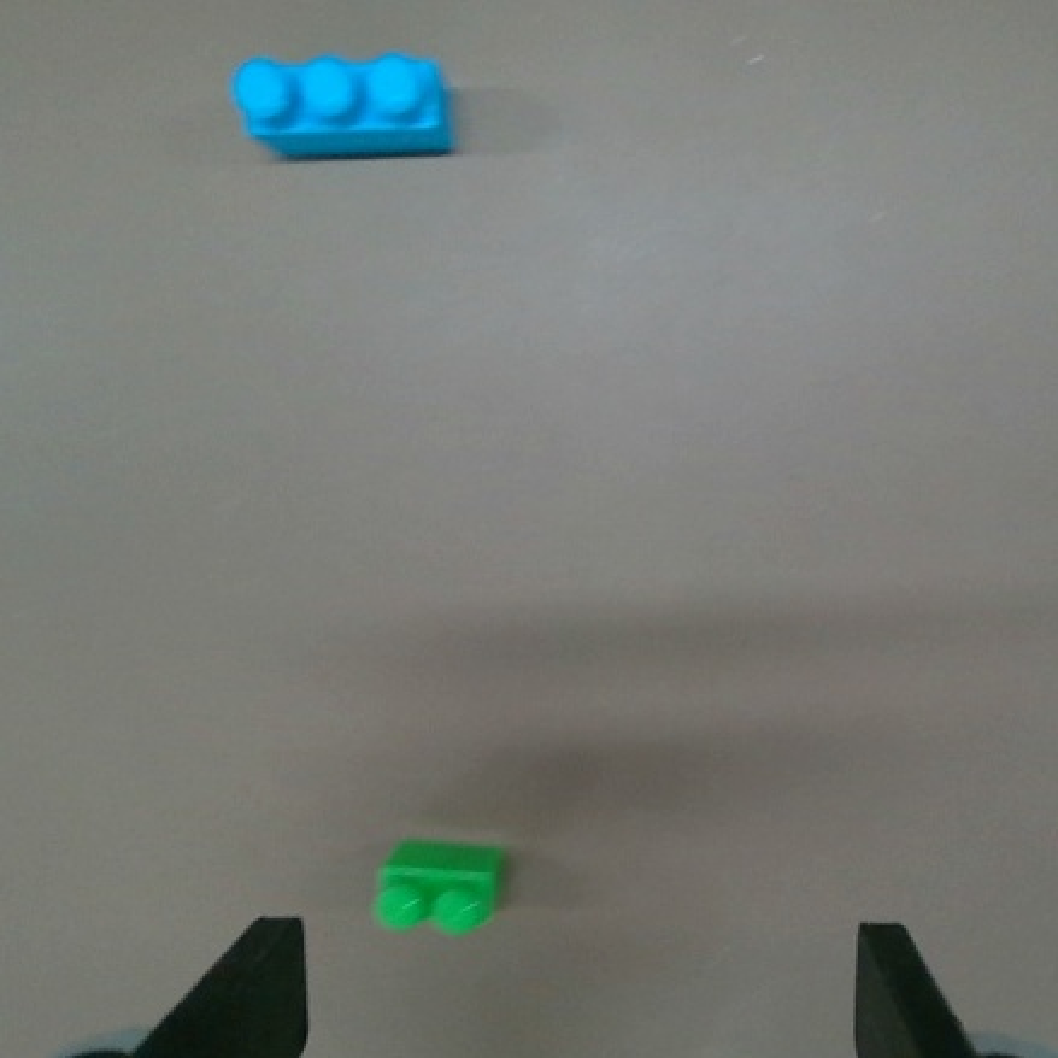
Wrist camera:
[request] Estimate the green two-stud brick located at x=447, y=885's real width, not how big it looks in the image. Use millimeters.
[reply] About 66 mm.
[request] Which has the lower depth value, the blue three-stud brick located at x=328, y=107 or the green two-stud brick located at x=447, y=885?
[reply] The blue three-stud brick.
[request] Width of the blue three-stud brick located at x=328, y=107 please. Use millimeters.
[reply] About 45 mm.
[request] what length is the blue three-stud brick located at x=328, y=107
Use millimeters.
[reply] About 99 mm.
